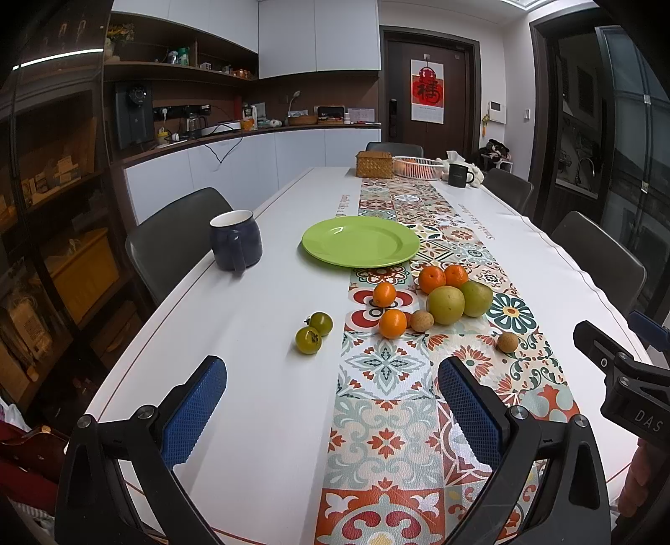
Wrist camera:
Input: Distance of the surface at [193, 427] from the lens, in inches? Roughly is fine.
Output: Approximately 3in
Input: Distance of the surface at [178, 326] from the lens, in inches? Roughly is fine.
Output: Approximately 12in
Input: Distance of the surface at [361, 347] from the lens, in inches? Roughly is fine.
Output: Approximately 11in
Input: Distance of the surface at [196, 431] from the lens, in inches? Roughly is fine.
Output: Approximately 3in
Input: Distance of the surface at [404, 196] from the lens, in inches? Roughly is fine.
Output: Approximately 31in
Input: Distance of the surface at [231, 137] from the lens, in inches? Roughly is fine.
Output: Approximately 50in
